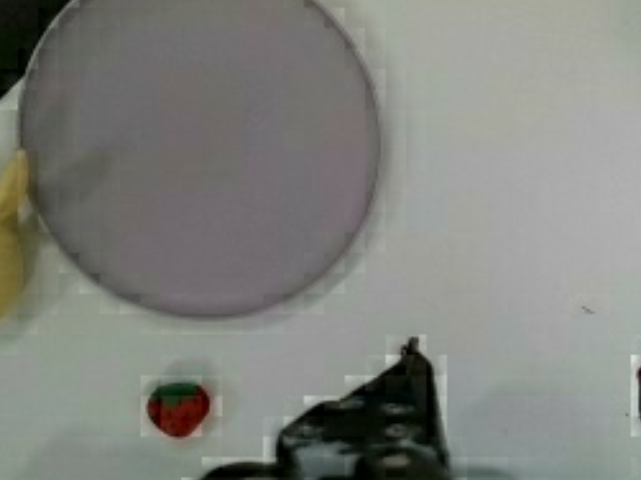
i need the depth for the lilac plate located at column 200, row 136 Approximately 21.4 in
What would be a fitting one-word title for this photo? Plate
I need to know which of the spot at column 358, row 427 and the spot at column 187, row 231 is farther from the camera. The spot at column 187, row 231
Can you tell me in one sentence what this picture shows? A round greyish-purple plate sits on a white surface near a small red and green strawberry-like object, with a yellow object at the left edge and a black gripper at the bottom.
